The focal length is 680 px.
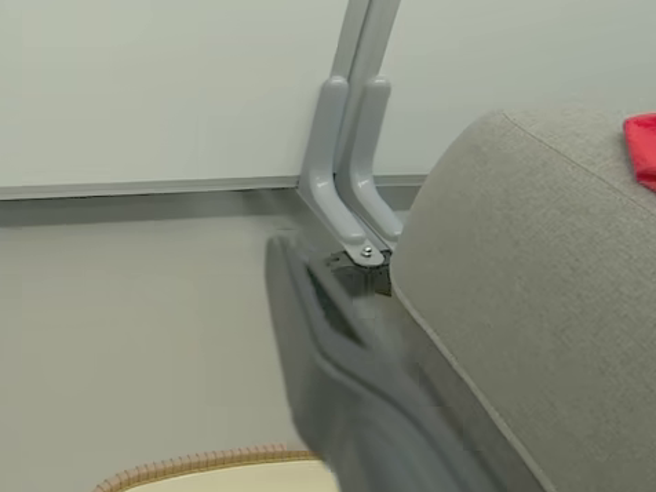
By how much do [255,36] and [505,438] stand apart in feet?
1.77

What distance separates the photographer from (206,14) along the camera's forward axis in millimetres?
828

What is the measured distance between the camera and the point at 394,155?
1100 mm

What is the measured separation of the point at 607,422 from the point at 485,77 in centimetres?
64.0

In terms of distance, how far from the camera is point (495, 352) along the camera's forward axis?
0.66m

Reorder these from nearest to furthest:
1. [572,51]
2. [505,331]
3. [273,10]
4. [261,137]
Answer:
[505,331] < [273,10] < [261,137] < [572,51]

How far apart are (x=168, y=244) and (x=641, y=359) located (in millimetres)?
585

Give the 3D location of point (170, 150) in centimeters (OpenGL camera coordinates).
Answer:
(-20.9, 13.0, -91.5)

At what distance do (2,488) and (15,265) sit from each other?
33.1 cm

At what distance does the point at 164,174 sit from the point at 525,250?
493 millimetres

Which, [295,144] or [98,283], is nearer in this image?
[98,283]

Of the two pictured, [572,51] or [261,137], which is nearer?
[261,137]

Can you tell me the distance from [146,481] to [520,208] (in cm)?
38.6

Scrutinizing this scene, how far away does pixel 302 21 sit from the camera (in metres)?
0.90

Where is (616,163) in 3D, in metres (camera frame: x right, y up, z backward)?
(0.218, 0.066, -0.621)

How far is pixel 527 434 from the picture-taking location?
632 mm

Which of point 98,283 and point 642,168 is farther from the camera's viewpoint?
point 98,283

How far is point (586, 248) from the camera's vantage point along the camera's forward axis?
0.59m

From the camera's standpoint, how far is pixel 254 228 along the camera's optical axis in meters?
1.02

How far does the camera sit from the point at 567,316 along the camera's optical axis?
59.5 cm

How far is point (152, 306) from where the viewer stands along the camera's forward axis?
0.83 m

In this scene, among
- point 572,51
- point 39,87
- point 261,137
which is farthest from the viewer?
point 572,51

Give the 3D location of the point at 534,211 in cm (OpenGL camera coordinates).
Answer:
(16.3, 2.9, -63.6)
